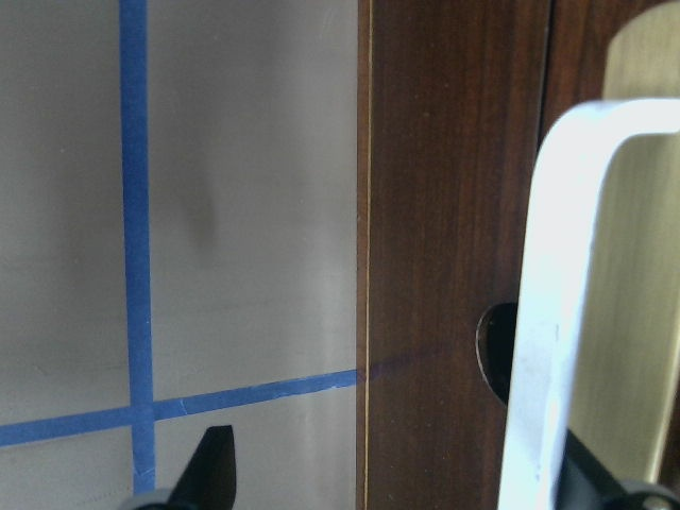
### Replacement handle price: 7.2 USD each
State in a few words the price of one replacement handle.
7.2 USD

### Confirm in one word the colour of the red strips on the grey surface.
blue

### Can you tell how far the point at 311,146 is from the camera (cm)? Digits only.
23.7

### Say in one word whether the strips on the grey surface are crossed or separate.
crossed

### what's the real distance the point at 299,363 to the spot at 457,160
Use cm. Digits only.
13.8

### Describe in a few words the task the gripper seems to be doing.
reaching for or pulling a handle

